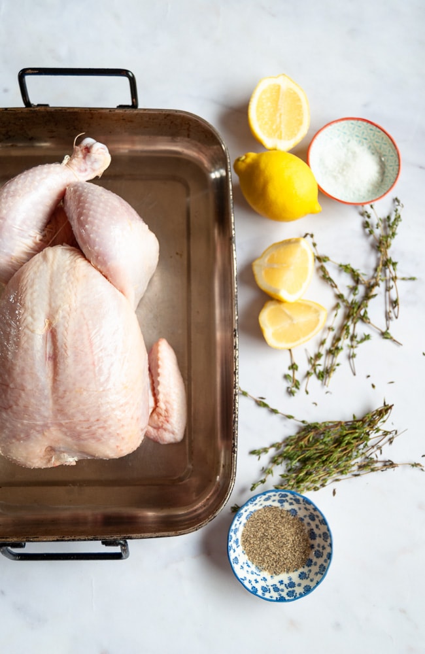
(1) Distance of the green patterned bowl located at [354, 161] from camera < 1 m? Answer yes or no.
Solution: yes
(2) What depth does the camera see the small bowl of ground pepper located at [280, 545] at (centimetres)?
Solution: 75.8 cm
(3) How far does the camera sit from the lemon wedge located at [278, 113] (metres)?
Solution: 0.795 m
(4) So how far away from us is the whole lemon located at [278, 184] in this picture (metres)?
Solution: 0.750 m
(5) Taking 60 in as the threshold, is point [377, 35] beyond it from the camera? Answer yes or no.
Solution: no
